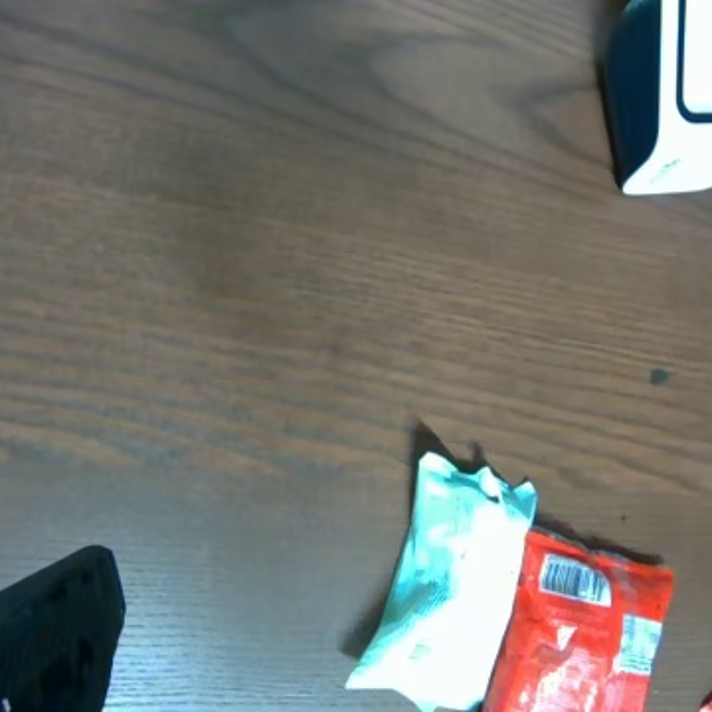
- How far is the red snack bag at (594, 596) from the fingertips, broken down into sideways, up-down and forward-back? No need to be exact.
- 99 mm to the right, 211 mm down and 197 mm forward to reach the red snack bag at (594, 596).
